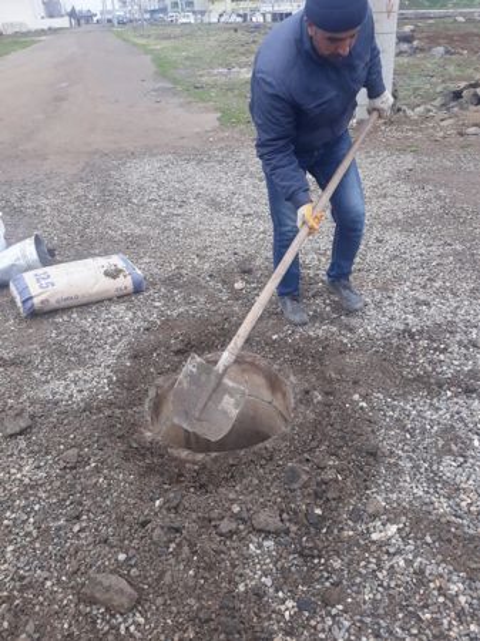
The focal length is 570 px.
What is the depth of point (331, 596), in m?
2.250
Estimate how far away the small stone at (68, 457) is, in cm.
293.2
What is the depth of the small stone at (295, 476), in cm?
274.4
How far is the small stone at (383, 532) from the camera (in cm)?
248.2
